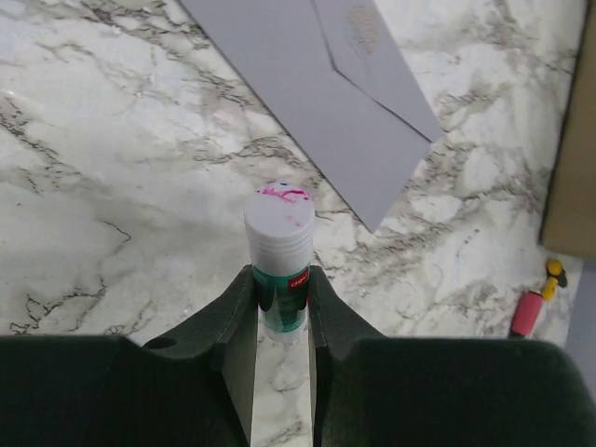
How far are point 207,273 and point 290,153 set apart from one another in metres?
0.09

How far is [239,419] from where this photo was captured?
89 millimetres

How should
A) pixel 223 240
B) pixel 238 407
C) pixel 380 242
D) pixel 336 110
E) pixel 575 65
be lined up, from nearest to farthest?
1. pixel 238 407
2. pixel 223 240
3. pixel 336 110
4. pixel 380 242
5. pixel 575 65

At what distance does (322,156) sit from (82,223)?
0.14 meters

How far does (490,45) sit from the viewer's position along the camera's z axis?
0.34 meters

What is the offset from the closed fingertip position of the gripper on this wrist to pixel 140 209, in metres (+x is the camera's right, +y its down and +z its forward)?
(-0.072, -0.028, 0.030)

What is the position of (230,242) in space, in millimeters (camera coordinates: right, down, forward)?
(-41, 8, 211)

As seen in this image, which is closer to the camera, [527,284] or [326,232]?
[326,232]

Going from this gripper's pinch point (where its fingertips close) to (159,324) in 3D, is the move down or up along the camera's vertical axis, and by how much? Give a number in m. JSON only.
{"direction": "down", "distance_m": 0.033}

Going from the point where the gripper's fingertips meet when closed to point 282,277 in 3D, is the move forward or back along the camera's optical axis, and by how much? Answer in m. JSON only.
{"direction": "back", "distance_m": 0.033}

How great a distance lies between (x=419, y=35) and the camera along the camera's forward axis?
0.28 metres

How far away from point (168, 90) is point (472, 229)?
0.32 meters

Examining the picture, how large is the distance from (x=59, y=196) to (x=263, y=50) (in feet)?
0.42

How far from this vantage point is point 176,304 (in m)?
0.20

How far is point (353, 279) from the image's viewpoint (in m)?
0.28

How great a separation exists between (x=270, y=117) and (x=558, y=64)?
1.342 feet

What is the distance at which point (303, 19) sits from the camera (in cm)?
21.2

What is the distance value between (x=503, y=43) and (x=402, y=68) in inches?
6.18

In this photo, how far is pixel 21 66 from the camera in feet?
0.47

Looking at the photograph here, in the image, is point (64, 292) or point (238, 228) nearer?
point (64, 292)

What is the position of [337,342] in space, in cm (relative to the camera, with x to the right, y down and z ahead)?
(0.7, 2.3, 7.4)

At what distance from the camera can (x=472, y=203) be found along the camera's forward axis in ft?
1.19

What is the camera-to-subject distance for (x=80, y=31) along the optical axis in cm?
15.2

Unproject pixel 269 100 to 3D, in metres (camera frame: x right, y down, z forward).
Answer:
(-0.018, -0.073, 0.209)

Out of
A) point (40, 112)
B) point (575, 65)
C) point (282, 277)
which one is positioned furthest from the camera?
point (575, 65)

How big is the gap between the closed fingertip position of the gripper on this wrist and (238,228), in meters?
0.07

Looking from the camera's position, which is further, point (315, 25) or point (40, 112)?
point (315, 25)
